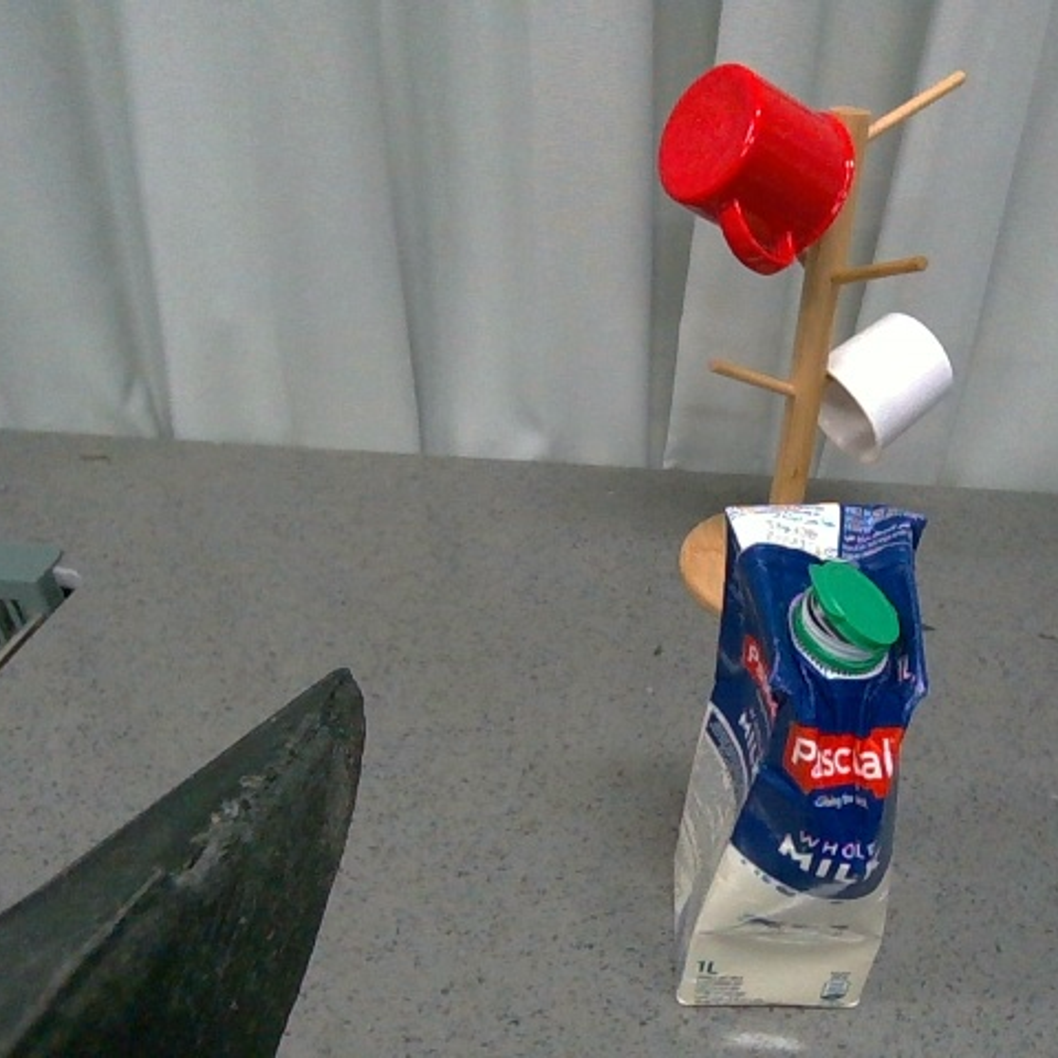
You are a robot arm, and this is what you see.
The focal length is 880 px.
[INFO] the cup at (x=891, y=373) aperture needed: 0.06 metres
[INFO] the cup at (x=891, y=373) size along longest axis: 0.09 metres
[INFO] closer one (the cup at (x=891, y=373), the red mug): the red mug
